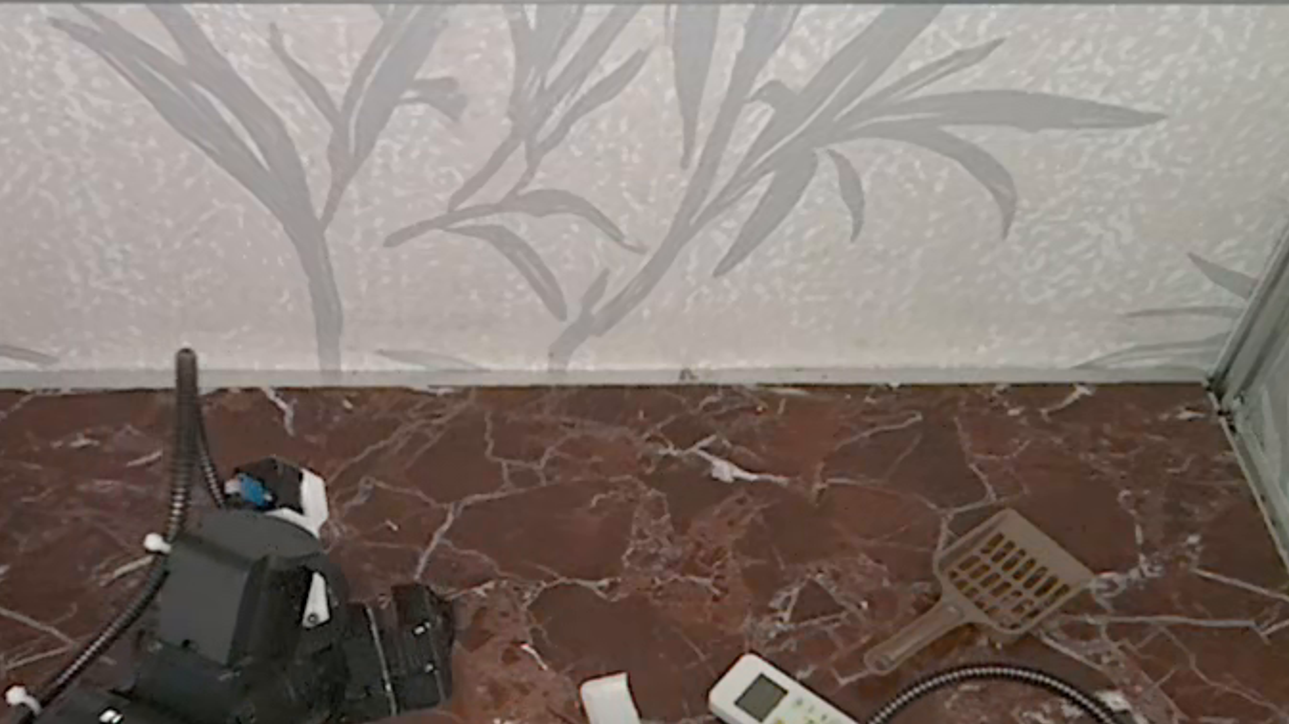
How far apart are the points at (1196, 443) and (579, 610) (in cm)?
57.3
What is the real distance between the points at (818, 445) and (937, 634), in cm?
21.9
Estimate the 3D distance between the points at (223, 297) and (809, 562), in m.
0.55
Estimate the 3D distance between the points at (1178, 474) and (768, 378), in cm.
35.1
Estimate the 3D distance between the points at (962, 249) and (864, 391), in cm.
14.7
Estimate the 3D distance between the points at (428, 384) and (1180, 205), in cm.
64.8
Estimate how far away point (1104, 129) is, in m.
1.11
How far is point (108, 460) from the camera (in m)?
1.20
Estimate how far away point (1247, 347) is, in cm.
124.2
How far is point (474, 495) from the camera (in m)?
1.17
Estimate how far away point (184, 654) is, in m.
0.63
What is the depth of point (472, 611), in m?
1.09
